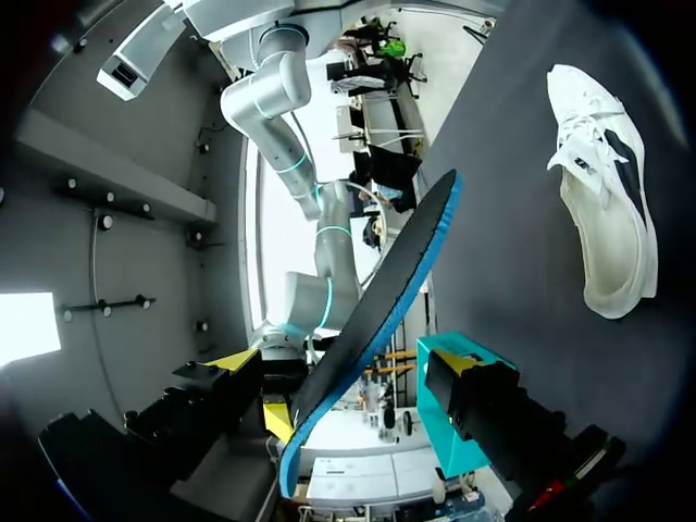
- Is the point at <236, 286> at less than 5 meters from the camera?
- Yes
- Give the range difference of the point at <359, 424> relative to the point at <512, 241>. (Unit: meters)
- 2.79 meters
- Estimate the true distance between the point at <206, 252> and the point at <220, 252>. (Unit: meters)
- 0.26 meters
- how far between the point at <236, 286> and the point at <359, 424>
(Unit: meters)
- 2.95 meters
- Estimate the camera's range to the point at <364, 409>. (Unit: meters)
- 3.12 meters
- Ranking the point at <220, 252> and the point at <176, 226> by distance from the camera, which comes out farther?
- The point at <220, 252>
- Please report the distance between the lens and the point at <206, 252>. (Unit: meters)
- 3.02 meters
